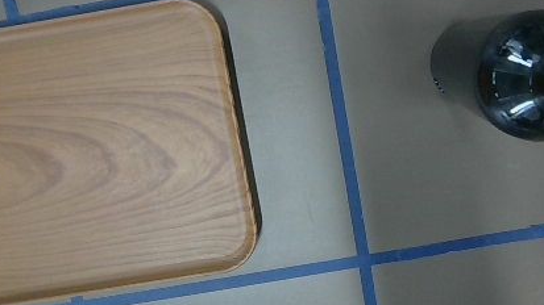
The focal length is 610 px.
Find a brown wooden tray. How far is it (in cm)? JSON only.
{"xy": [65, 159], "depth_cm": 49.6}
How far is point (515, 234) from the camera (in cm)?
50.3
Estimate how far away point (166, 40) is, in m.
0.482
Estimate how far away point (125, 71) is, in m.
0.486
